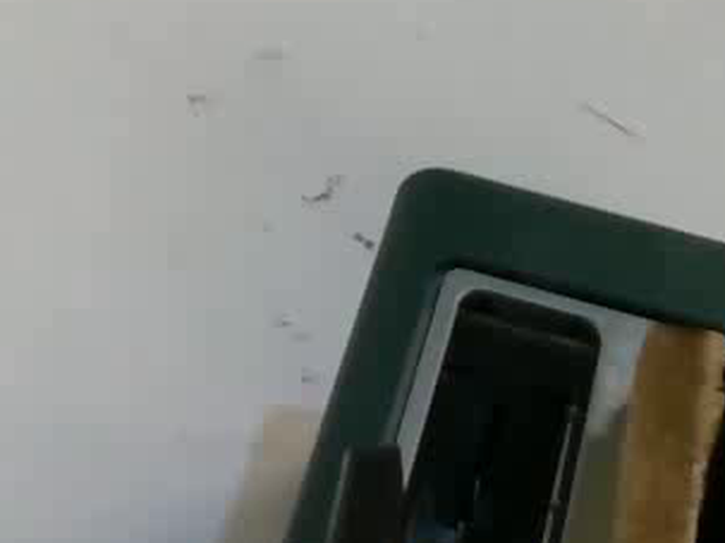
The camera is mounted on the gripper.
camera range to the spot at pixel (592, 465): 30.9cm
farther one between the toaster at pixel (635, 259) and the spot at pixel (51, 72): The spot at pixel (51, 72)
range to the toast at pixel (668, 505): 24.7cm
estimated depth of the table at pixel (171, 17): 60.3cm
distance from camera to the spot at pixel (362, 393): 31.8cm
sensor-to-spot at pixel (250, 527) distance: 47.1cm
camera-to-spot at pixel (374, 20) distance: 61.4cm
